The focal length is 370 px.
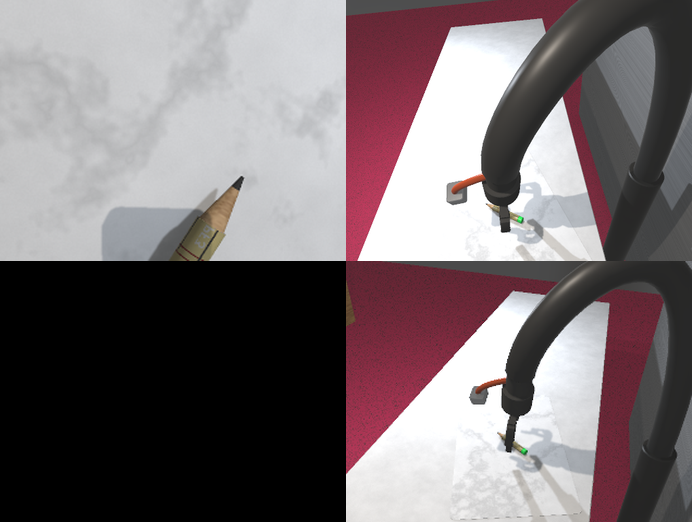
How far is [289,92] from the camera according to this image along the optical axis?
0.589 feet

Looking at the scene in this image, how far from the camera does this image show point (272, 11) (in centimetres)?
17.6

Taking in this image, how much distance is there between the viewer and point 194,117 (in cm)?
16.9

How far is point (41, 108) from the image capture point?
15.4 centimetres

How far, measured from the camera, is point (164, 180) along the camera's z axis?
16.7 cm

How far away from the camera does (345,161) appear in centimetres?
18.8

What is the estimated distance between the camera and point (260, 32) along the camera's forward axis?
17.5 centimetres

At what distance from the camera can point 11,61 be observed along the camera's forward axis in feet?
0.498
